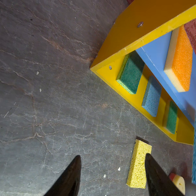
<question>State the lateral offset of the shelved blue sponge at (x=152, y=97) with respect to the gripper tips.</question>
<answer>Estimate: 14 centimeters right.</answer>
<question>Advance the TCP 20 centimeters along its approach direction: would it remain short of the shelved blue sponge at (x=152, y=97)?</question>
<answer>yes</answer>
